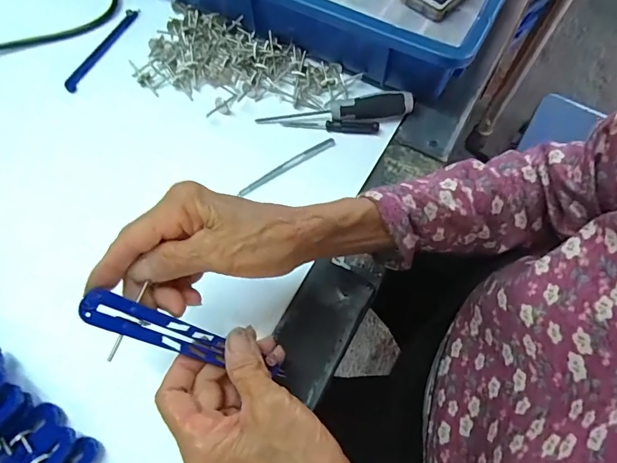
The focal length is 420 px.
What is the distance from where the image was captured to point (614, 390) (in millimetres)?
210

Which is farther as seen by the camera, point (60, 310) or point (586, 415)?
point (60, 310)

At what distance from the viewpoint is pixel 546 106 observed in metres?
1.17

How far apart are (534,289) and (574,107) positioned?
113.1cm

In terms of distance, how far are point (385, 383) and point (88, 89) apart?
1.503ft

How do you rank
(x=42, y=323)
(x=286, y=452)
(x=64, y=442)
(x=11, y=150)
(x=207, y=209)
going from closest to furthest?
(x=286, y=452)
(x=207, y=209)
(x=64, y=442)
(x=42, y=323)
(x=11, y=150)

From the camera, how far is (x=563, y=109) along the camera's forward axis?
115.1cm

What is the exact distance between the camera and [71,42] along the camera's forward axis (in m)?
0.47

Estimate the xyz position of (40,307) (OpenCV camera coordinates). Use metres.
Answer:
(-0.238, 0.068, 0.376)

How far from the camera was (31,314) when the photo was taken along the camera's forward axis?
0.37 metres

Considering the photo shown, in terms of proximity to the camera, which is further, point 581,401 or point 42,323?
point 42,323

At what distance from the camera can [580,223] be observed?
286mm

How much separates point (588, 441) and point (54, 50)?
0.56 meters

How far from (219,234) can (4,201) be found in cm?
30.9

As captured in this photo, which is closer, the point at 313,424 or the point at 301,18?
the point at 313,424

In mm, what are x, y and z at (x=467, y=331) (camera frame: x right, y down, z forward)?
(122, 77, 325)

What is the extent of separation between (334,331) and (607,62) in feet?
5.31

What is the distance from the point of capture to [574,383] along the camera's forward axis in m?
0.23

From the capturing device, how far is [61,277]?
398 mm

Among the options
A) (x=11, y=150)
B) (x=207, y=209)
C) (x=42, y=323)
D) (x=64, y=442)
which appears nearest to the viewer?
(x=207, y=209)

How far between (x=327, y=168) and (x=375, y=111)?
2.84 inches

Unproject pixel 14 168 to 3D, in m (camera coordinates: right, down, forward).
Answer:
(-0.294, -0.063, 0.425)

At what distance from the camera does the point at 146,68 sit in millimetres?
437
